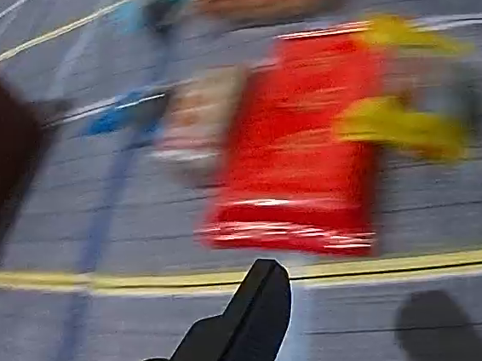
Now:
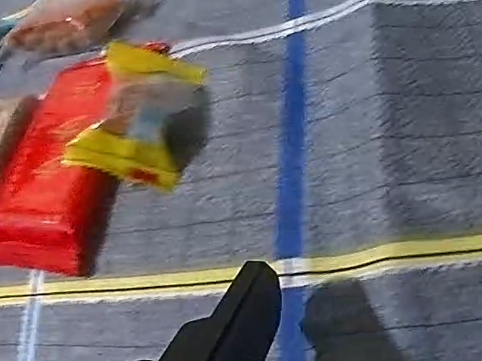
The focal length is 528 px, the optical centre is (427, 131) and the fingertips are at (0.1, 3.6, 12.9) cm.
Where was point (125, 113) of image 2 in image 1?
[404, 86]
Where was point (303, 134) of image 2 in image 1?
out of view
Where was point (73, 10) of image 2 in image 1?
out of view
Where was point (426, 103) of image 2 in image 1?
out of view
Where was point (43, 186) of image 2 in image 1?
[301, 160]
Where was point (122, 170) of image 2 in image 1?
[409, 145]
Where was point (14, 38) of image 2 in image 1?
[200, 5]
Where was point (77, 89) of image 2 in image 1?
[311, 60]
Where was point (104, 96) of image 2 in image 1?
[361, 68]
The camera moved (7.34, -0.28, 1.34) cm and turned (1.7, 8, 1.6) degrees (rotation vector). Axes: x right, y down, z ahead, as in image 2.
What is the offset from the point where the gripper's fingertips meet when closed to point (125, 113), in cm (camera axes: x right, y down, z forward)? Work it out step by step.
Same point in image 1: (404, 86)
Lens distortion: too large to triangulate
Depth ≈ 15.8 cm
Right of the camera ≈ -10.2 cm
Down from the camera ≈ -0.6 cm
Offset = (right, down, depth) − fingertips = (-10.2, -0.6, 15.8) − (0.1, 3.6, 12.9) = (-10.3, -4.2, 2.9) cm
Between the fingers? no
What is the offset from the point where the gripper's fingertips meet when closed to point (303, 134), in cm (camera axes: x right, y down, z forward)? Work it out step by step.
Same point in image 1: out of view, so can't triangulate
Depth ≈ 16.8 cm
Right of the camera = (x − centre x) × depth ÷ focal length = (303 − 427) × 16.8 ÷ 528 = -3.9 cm
Down from the camera = (y − centre y) × depth ÷ focal length = (134 − 131) × 16.8 ÷ 528 = 0.1 cm
Offset = (right, down, depth) − fingertips = (-3.9, 0.1, 16.8) − (0.1, 3.6, 12.9) = (-4.0, -3.5, 3.9) cm
Between the fingers? no
